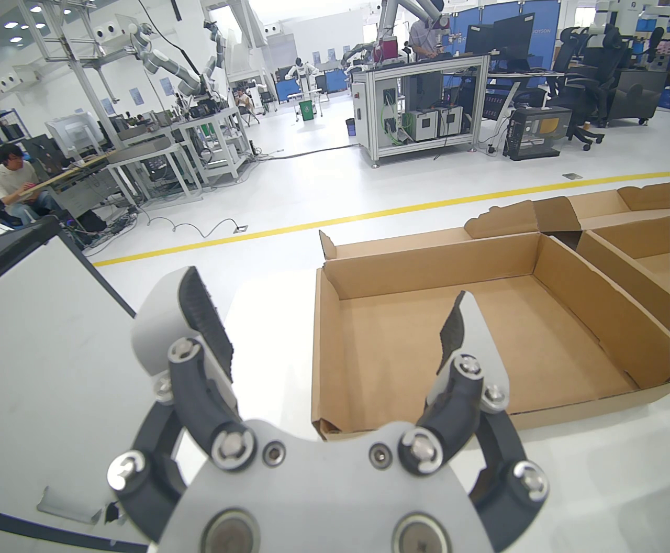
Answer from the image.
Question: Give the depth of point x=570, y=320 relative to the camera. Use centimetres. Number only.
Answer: 28.9

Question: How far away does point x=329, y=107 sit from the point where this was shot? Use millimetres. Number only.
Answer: 5783

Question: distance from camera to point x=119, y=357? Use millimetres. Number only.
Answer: 468

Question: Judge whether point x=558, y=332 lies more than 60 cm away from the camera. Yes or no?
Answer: No.

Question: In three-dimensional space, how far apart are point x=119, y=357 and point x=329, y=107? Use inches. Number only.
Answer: 268.2

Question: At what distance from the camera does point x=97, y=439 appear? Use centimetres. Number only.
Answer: 38.2

